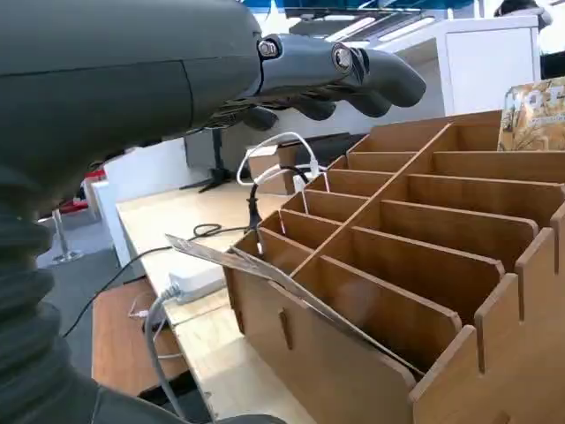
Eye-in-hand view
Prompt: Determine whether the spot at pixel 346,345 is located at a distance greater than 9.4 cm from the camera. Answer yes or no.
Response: yes

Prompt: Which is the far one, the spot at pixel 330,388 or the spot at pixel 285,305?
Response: the spot at pixel 285,305

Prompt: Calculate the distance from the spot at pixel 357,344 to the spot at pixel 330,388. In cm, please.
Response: 4.5 cm

